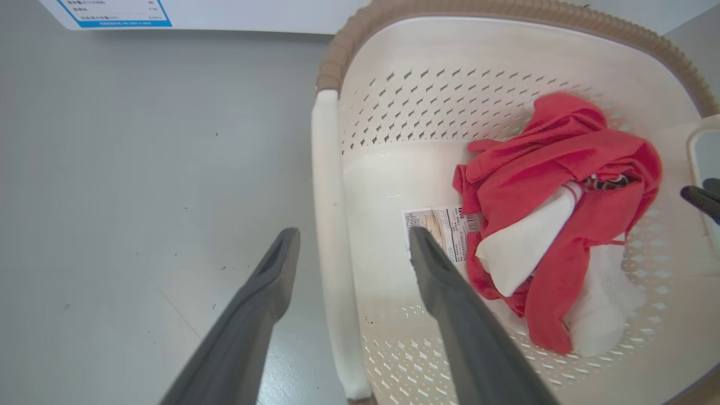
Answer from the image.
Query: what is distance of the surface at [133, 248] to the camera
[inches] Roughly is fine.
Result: Approximately 8 in.
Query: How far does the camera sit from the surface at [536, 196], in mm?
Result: Approximately 211 mm.
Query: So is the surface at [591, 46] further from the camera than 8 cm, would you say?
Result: Yes.
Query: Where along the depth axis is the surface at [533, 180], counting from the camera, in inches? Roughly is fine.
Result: Approximately 8 in.
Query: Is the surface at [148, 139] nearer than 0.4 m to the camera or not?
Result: Yes.
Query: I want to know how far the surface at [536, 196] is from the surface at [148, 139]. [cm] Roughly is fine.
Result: Approximately 32 cm.
